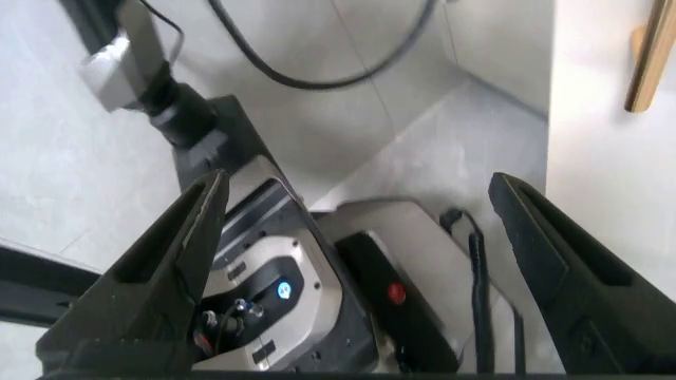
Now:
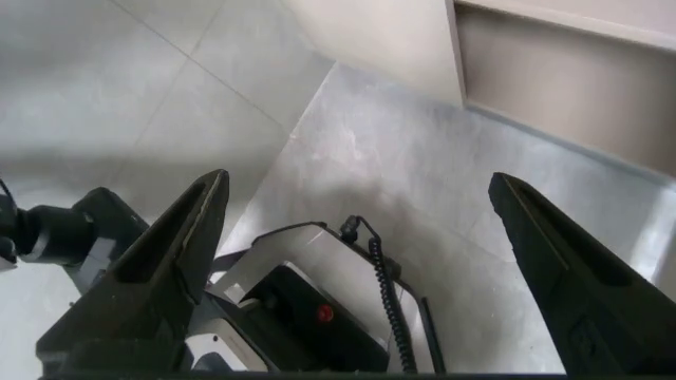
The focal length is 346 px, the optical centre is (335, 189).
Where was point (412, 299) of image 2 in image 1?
[509, 310]
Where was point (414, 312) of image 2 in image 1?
[507, 324]
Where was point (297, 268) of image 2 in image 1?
[379, 239]
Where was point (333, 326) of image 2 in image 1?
[401, 311]
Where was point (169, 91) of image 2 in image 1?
[315, 44]
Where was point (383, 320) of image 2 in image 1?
[465, 321]
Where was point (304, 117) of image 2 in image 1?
[417, 123]
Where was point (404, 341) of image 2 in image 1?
[484, 349]
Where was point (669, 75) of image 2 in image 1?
out of view
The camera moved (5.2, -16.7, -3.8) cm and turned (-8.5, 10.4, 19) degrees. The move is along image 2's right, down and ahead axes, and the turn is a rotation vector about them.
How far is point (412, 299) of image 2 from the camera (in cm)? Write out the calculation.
Same point in image 1: (509, 310)
Lens distortion: small
Without the rotation = (509, 310) rotated by (8.5, -10.4, -19) degrees = (452, 203)
Shift in y = 203 − 299 = -96 px
Pixels from centre = 203 − 189 = 14 px
Depth = (focal length × move down − pixels from centre × move ahead) ÷ shift = (346 × (-16.7) − 14 × (-3.8)) ÷ (-96) = (-5778.2 − (-53.2)) ÷ (-96) = -5725 ÷ (-96) = 59.6 cm
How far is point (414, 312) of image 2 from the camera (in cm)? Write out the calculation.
Same point in image 1: (507, 324)
Lens distortion: small
Without the rotation = (507, 324) rotated by (8.5, -10.4, -19) degrees = (453, 215)
Shift in y = 215 − 312 = -97 px
Pixels from centre = 215 − 189 = 26 px
Depth = (focal length × move down − pixels from centre × move ahead) ÷ shift = (346 × (-16.7) − 26 × (-3.8)) ÷ (-97) = (-5778.2 − (-98.8)) ÷ (-97) = -5679.4 ÷ (-97) = 58.6 cm
